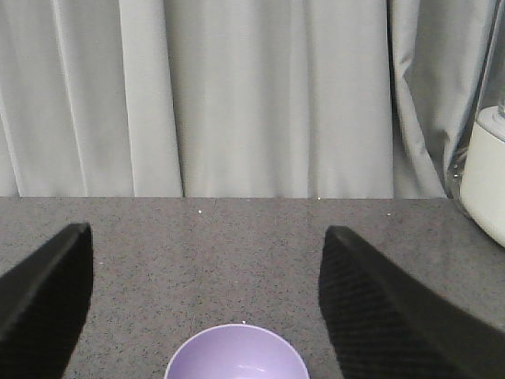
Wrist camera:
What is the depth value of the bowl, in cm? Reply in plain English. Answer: From the look of it, the bowl is 48.6 centimetres from the camera.
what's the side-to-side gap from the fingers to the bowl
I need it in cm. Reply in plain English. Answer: I need to move sideways to line up with the bowl, and the move is 2.3 centimetres to the right.
